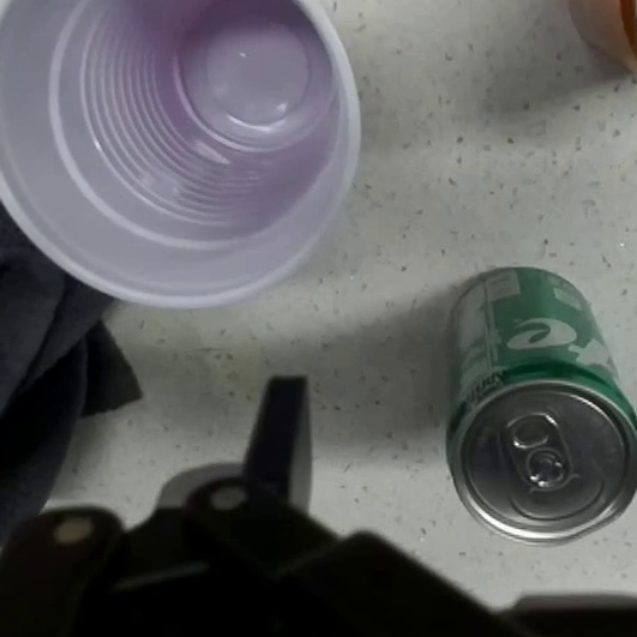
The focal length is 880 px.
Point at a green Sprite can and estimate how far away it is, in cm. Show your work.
Position in the image: (541, 424)
Edges: (452, 405), (629, 405)
Apparent size = 629 - 452 = 177 px
Actual size ≈ 5.0 cm
Depth = focal length * actual size / apparent size = 880 * 5.0 / 177 = 24.9 cm
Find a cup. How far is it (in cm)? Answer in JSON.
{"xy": [167, 127], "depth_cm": 27.0}
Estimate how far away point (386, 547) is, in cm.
9.8
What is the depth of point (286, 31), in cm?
30.7
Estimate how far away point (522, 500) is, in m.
0.26
